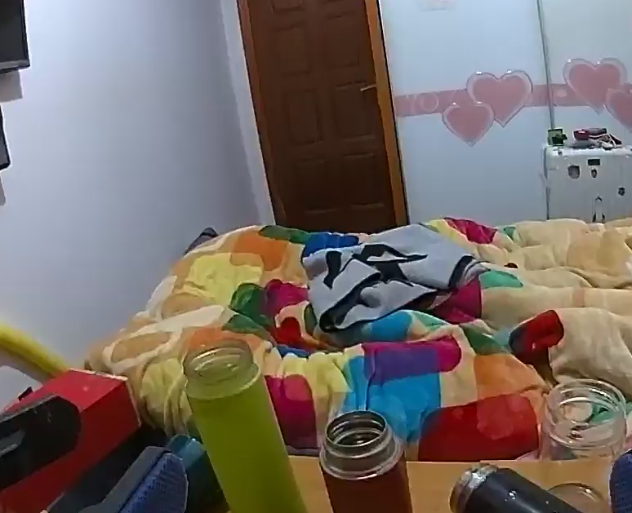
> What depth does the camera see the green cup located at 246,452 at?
It's roughly 0.36 metres from the lens.
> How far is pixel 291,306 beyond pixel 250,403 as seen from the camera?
Around 0.76 metres deeper.
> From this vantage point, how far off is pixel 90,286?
Around 1.76 metres.
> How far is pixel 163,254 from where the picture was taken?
The depth is 2.23 metres.
